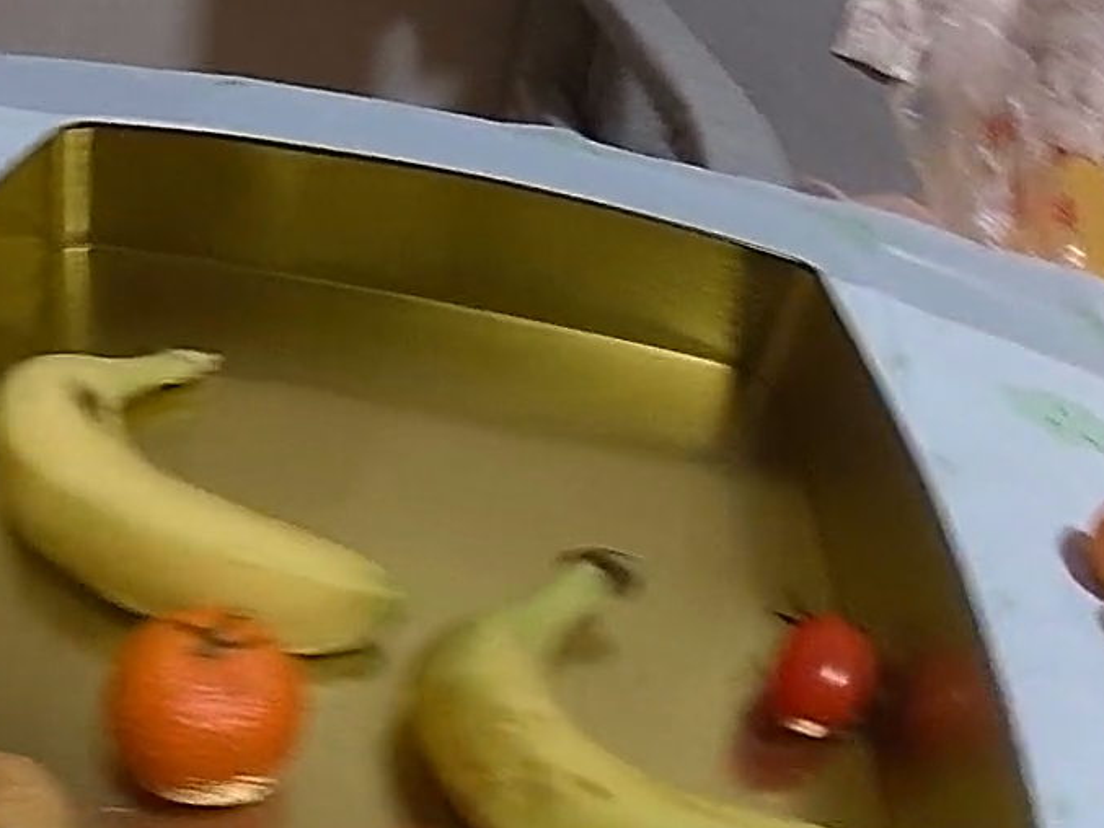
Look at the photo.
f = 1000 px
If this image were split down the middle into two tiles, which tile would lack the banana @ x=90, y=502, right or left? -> right
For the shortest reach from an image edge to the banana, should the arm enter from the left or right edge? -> left
